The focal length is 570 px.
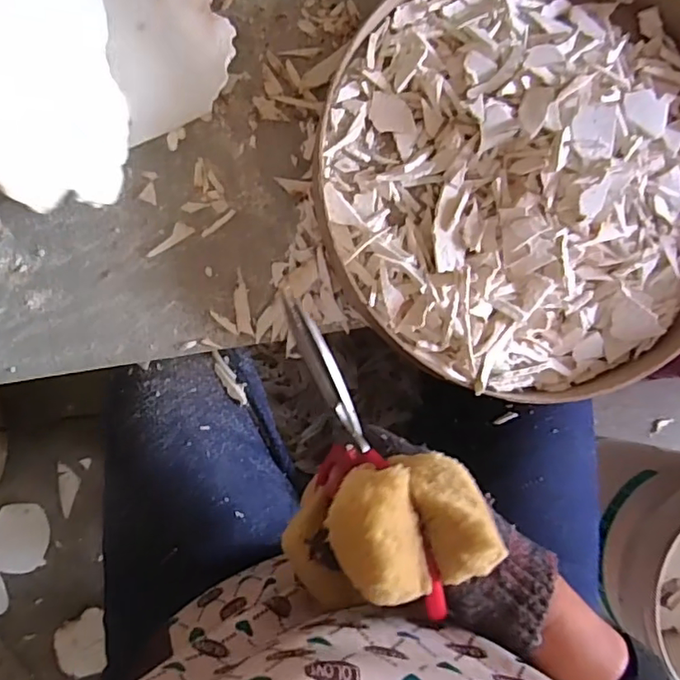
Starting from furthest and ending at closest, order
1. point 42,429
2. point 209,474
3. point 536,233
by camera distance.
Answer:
1. point 42,429
2. point 209,474
3. point 536,233

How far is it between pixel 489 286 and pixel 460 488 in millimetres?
160

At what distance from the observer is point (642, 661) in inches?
11.67

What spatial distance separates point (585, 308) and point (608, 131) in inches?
4.72

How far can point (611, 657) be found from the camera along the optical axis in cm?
29.2

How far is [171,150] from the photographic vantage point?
404 mm

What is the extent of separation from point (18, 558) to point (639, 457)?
0.970 m

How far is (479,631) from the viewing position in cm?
29.6

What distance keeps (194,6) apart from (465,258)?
9.82 inches

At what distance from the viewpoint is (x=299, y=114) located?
0.414 m

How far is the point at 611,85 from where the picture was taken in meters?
0.407

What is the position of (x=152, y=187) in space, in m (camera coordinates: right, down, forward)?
(-0.138, -0.111, 0.405)

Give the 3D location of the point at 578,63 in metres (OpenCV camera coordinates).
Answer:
(0.163, -0.191, 0.404)

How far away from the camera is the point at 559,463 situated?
0.467 meters

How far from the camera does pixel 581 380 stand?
428 millimetres

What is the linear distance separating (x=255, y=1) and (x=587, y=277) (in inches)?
12.33

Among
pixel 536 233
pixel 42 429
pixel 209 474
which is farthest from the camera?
pixel 42 429

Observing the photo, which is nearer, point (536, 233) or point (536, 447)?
point (536, 233)

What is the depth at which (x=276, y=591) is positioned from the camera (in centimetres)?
36.8

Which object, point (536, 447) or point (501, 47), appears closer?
point (501, 47)

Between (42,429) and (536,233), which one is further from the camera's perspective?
(42,429)

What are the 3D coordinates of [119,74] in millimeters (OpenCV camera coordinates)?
(-155, -186, 387)

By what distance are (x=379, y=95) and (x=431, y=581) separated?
0.313 meters
